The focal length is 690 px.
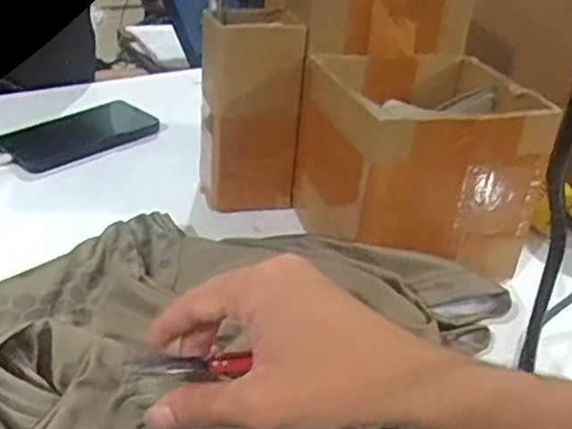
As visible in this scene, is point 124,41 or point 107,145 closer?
point 107,145

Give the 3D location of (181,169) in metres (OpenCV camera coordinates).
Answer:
(-0.105, -0.045, 0.692)

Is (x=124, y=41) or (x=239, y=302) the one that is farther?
(x=124, y=41)

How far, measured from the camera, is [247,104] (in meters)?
0.602

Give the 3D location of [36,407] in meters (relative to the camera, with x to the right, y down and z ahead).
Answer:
(-0.127, 0.099, 0.351)

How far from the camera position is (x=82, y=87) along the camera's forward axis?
0.885 m

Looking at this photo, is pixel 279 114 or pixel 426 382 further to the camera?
pixel 279 114

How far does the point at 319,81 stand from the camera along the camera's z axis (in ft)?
1.850

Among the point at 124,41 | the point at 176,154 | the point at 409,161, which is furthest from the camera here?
the point at 124,41

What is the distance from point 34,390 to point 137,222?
0.224 m

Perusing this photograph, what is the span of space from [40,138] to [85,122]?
54 millimetres

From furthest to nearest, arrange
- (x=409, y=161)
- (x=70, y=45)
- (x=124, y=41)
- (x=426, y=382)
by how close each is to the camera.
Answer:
(x=124, y=41)
(x=70, y=45)
(x=409, y=161)
(x=426, y=382)

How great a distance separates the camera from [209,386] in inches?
13.43

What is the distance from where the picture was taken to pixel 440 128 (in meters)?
0.487

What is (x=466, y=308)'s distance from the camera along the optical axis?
0.523 meters

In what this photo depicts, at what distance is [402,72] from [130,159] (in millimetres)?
286

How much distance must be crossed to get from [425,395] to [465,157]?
23.3 cm

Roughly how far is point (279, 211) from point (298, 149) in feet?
0.214

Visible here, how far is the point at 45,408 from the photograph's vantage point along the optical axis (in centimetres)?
35.2

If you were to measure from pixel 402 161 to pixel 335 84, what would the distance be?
3.44 inches

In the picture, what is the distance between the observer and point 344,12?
1.927ft

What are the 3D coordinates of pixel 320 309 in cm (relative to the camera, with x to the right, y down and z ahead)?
(1.7, 4.6, 33.3)

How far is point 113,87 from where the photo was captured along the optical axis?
2.868 feet
